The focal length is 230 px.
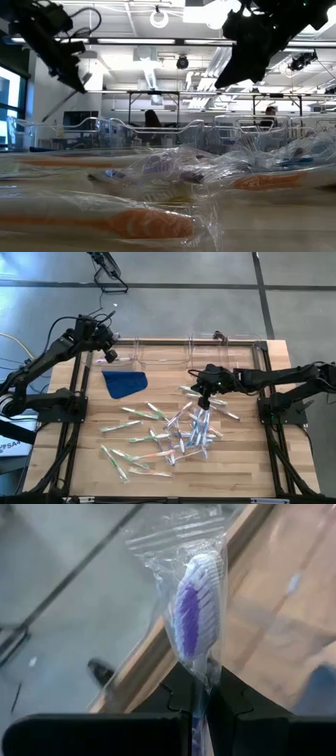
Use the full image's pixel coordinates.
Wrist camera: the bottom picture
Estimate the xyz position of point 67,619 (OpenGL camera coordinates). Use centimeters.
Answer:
(-72.2, 7.3, -166.0)

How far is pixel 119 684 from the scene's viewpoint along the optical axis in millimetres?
286

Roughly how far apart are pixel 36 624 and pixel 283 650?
182.0 cm

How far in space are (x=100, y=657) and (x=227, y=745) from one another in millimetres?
1467

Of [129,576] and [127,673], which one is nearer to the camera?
[127,673]

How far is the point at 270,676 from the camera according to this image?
26.9cm

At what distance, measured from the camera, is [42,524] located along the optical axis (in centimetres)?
229.9

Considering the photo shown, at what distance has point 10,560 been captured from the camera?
7.110 ft

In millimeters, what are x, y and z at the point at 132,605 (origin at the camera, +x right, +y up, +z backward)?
(-242, 167, -1579)

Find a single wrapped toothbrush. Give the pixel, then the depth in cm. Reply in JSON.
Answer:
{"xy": [196, 616], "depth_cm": 8.6}

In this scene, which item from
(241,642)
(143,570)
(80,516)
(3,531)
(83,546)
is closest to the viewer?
(241,642)

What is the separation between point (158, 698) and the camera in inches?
2.61

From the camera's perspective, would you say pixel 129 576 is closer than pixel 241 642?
No

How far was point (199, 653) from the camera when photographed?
87 mm

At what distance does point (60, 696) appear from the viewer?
139.6 centimetres

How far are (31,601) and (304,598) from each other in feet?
6.654

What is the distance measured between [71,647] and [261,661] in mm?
1476

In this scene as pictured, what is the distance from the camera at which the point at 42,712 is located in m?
1.379
